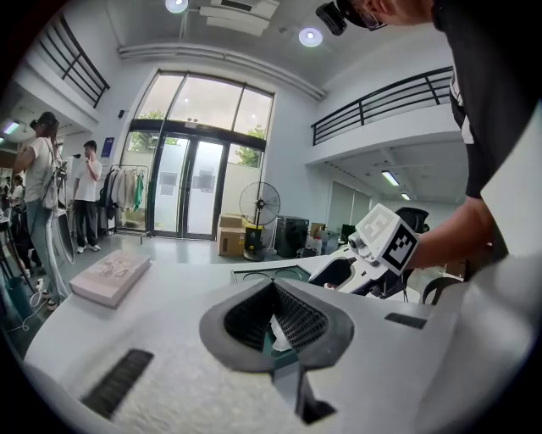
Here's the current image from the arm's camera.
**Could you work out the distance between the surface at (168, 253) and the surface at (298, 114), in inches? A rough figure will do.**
192in

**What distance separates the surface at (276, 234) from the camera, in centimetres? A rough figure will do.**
288cm

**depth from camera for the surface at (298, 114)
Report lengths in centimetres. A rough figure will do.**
327cm

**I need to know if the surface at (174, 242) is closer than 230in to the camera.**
yes

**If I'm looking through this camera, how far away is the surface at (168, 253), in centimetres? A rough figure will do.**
191cm

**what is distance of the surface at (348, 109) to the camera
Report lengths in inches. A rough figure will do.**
94in

